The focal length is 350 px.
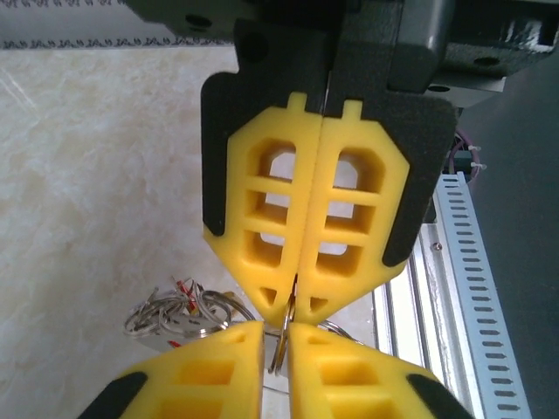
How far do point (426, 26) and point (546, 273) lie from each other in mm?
413

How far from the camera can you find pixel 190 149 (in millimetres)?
479

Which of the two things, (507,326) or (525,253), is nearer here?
(507,326)

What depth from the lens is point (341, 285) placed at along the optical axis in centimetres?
8.8

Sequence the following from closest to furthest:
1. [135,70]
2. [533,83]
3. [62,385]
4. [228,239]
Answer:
[228,239]
[62,385]
[533,83]
[135,70]

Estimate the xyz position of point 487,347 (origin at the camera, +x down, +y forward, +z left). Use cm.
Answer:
(13.2, 33.1, -20.8)

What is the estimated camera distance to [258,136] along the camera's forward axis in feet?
0.244

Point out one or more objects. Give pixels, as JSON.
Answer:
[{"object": "keys", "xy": [179, 305]}]

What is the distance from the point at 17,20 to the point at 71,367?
0.668 metres

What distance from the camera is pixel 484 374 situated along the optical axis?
0.319m

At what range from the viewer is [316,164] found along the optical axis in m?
0.075

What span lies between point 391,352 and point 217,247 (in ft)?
1.007

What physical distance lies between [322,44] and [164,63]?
590mm

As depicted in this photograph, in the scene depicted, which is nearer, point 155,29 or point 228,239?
point 228,239

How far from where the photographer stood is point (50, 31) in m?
0.663

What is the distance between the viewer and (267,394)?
0.323m

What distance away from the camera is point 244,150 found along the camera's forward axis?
7.6 cm

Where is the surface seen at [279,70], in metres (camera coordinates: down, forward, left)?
(-0.029, 0.069, -0.001)
